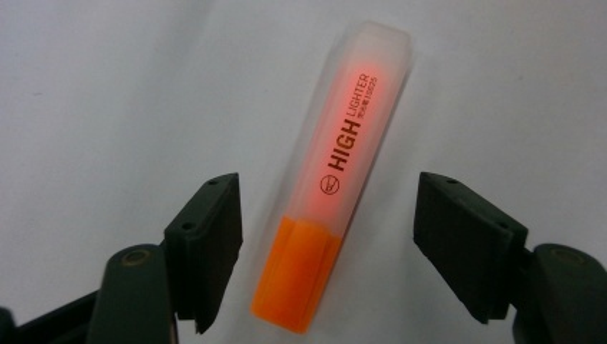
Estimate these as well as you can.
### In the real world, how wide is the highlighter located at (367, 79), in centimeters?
2.5 centimeters

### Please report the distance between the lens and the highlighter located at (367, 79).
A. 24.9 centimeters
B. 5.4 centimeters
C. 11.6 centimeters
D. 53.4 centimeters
C

